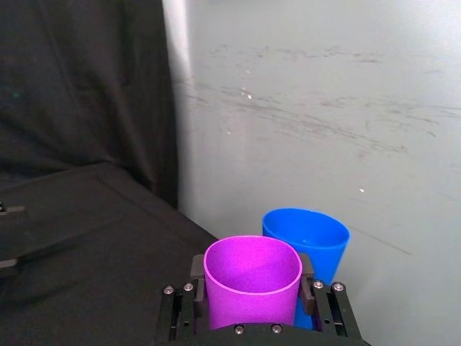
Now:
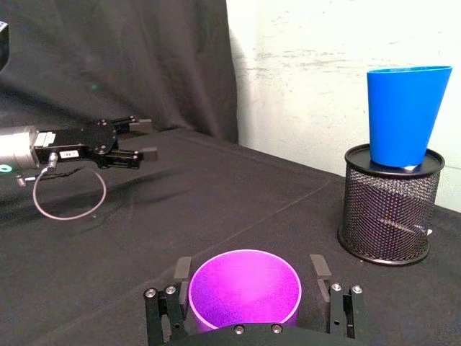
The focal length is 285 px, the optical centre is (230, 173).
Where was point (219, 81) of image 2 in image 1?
[151, 113]
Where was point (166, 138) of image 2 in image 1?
[85, 177]
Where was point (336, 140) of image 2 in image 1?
[271, 187]
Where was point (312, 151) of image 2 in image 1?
[248, 193]
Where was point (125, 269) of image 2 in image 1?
out of view
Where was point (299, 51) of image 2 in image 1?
[236, 90]
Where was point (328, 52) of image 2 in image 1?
[264, 98]
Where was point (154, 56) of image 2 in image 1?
[71, 86]
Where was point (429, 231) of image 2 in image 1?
out of view
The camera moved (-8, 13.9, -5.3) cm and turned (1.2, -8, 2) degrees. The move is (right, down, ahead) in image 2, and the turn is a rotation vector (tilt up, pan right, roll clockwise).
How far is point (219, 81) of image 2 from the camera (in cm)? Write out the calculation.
In image 1: (151, 113)
Lens distortion: small
With the camera's turn undone = (151, 113) rotated by (-1.2, 8, -2) degrees = (191, 123)
Disparity in y = 123 − 81 = 42 px
Pixels from centre = 123 − 173 = -50 px
Depth = (focal length × move down − pixels from centre × move ahead) / disparity = (285 × 13.9 − (-50) × (-5.3)) / 42 = (3961.5 − 265) / 42 = 3696.5 / 42 = 88.0 cm
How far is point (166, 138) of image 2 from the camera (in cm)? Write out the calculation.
In image 1: (85, 177)
Lens distortion: small
With the camera's turn undone = (85, 177) rotated by (-1.2, 8, -2) degrees = (132, 187)
Disparity in y = 187 − 138 = 49 px
Pixels from centre = 187 − 173 = 14 px
Depth = (focal length × move down − pixels from centre × move ahead) / disparity = (285 × 13.9 − 14 × (-5.3)) / 49 = (3961.5 − (-74.2)) / 49 = 4035.7 / 49 = 82.4 cm
